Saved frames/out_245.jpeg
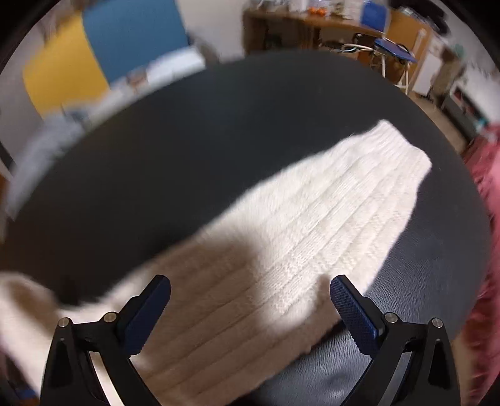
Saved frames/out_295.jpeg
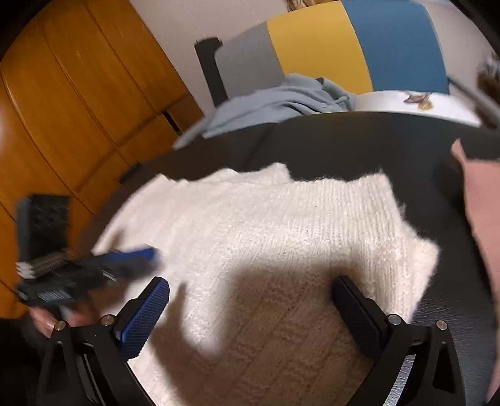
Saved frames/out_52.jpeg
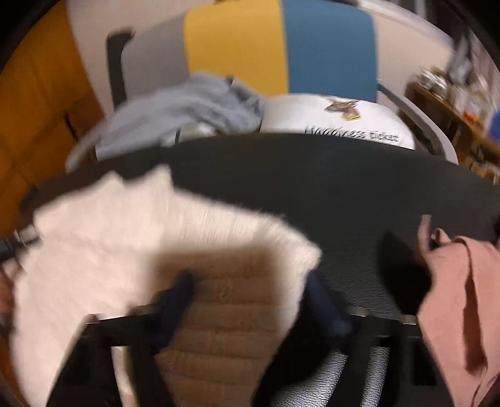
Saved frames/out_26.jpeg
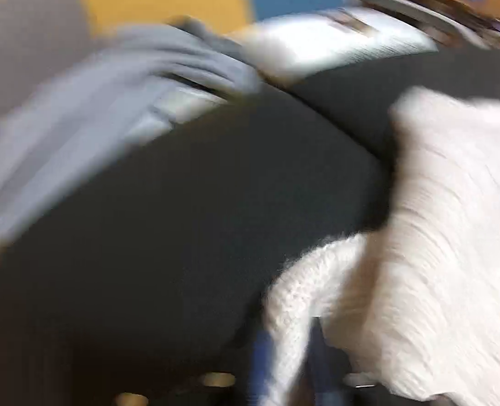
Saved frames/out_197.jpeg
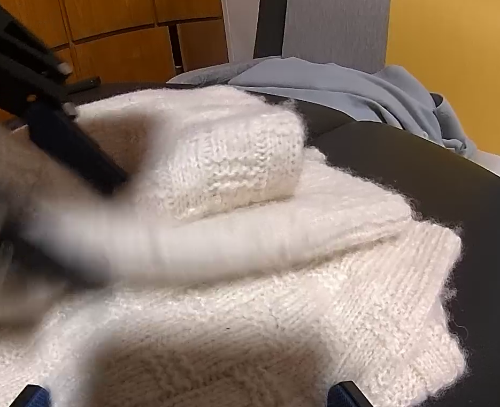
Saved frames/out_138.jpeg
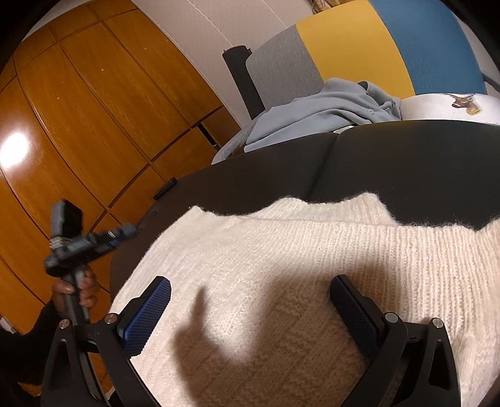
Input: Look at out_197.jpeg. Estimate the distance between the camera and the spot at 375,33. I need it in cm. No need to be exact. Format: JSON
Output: {"estimate_cm": 83}
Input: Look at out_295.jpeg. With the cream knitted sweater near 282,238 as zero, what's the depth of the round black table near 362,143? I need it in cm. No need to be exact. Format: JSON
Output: {"estimate_cm": 10}
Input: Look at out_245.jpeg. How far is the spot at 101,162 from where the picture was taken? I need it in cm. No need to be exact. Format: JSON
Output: {"estimate_cm": 20}
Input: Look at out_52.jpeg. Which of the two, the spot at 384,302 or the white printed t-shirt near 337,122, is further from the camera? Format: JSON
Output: {"estimate": "white printed t-shirt near 337,122"}
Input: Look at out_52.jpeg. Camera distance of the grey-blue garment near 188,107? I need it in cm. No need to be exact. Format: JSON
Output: {"estimate_cm": 50}
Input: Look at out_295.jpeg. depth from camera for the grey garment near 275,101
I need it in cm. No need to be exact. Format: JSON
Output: {"estimate_cm": 66}
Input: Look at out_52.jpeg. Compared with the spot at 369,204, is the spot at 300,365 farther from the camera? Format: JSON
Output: {"estimate": false}
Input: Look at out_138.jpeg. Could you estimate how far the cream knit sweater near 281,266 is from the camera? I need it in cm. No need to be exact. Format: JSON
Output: {"estimate_cm": 13}
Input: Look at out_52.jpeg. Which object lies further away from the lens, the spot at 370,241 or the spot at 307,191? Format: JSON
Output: {"estimate": "spot at 307,191"}
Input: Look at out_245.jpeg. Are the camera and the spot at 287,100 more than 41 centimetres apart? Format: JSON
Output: {"estimate": false}
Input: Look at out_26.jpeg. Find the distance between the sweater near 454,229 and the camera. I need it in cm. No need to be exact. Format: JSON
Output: {"estimate_cm": 11}
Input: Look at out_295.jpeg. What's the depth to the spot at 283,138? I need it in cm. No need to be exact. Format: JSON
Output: {"estimate_cm": 34}
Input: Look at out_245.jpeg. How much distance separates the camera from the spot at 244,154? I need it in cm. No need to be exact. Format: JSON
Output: {"estimate_cm": 18}
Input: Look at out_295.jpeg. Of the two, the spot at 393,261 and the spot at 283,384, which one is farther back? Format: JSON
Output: {"estimate": "spot at 393,261"}
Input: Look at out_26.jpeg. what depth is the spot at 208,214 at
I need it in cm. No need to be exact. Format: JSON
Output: {"estimate_cm": 18}
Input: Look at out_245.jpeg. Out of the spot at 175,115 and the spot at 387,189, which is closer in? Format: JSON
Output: {"estimate": "spot at 387,189"}
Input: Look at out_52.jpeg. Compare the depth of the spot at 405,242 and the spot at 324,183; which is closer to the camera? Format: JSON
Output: {"estimate": "spot at 405,242"}
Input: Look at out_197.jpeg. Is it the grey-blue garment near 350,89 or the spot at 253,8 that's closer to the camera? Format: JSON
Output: {"estimate": "grey-blue garment near 350,89"}
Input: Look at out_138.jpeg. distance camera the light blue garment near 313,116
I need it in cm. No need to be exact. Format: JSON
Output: {"estimate_cm": 54}
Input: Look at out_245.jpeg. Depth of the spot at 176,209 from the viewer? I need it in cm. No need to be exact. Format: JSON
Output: {"estimate_cm": 16}
